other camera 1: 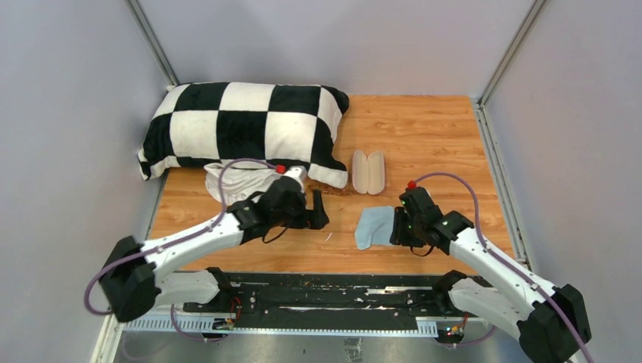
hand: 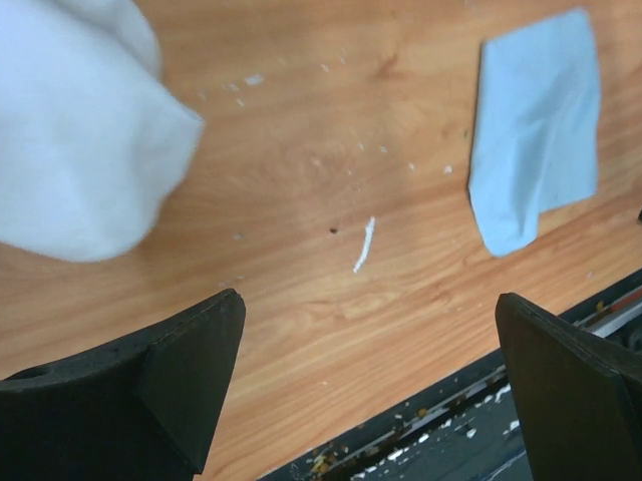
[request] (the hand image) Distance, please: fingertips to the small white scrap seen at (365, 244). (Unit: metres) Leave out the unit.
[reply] 0.109
